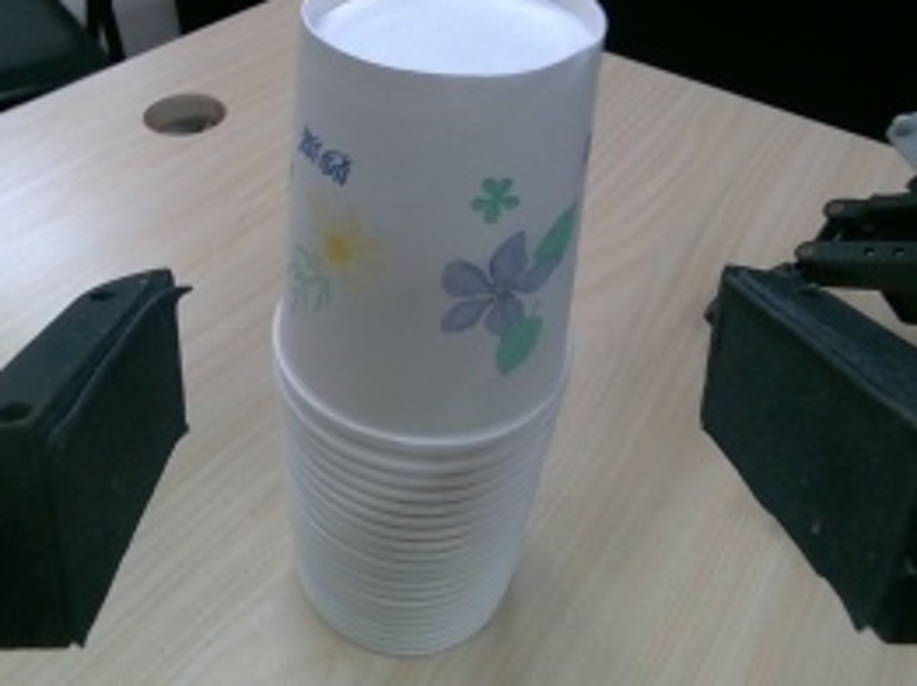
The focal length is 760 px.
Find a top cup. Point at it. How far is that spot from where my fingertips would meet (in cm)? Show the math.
Where the fingertips would meet: at (436, 316), depth ~ 11.4 cm
Top cup: at (449, 43), depth ~ 13.2 cm
Ahead = object depth - fingertip depth = 13.2 - 11.4 = 1.8 cm
Right of the fingertips ~ 0.4 cm
Down from the fingertips ~ -4.6 cm
Distance = sqrt(ahead**2 + right**2 + down**2) = sqrt(1.8**2 + 0.4**2 + (-4.6)**2) = 5.0 cm
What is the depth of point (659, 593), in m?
0.24
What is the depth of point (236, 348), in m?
0.32
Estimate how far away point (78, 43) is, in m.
1.05
